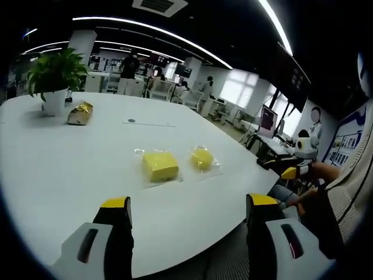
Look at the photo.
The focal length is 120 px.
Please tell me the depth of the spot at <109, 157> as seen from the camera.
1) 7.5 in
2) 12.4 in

2

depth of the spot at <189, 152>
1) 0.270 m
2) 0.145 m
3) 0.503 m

3

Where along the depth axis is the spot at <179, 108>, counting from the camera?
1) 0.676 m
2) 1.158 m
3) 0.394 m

2

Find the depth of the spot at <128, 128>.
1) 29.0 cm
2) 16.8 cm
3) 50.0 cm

3

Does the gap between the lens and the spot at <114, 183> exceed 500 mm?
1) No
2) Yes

1

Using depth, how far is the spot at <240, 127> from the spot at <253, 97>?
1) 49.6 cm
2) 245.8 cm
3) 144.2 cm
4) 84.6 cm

3

